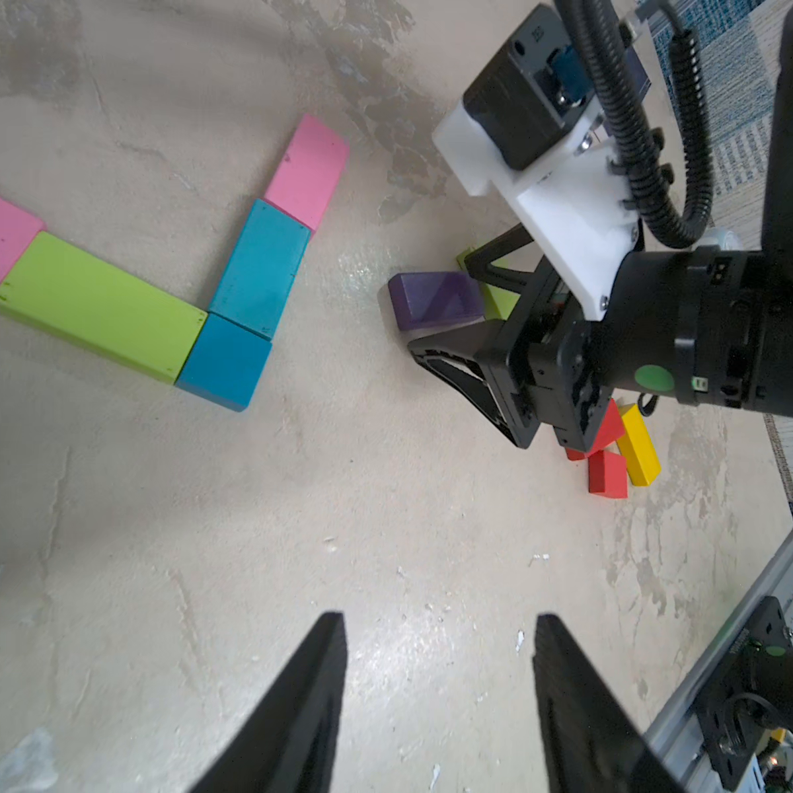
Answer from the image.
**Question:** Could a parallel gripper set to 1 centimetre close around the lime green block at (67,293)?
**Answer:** nope

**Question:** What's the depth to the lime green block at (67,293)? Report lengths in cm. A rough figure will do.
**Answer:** The camera is 16 centimetres from the lime green block at (67,293).

